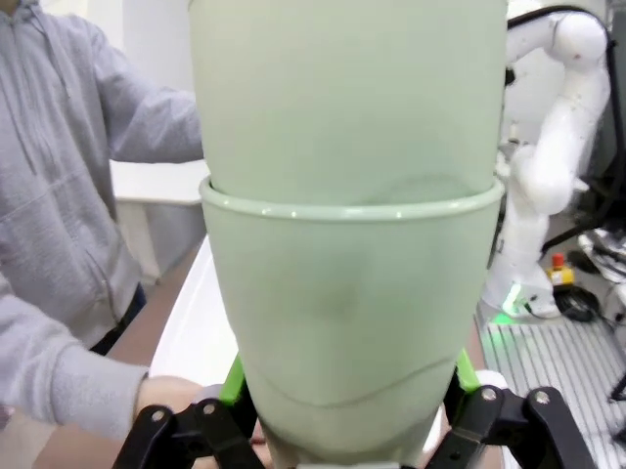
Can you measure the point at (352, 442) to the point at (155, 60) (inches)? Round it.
Roughly 93 in
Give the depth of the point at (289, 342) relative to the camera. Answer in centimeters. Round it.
Roughly 8 cm
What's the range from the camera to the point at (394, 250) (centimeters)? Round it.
Roughly 6 cm
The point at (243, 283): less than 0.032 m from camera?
No
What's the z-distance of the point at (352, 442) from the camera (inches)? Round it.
Roughly 4 in
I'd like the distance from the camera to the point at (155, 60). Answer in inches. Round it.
Roughly 73 in
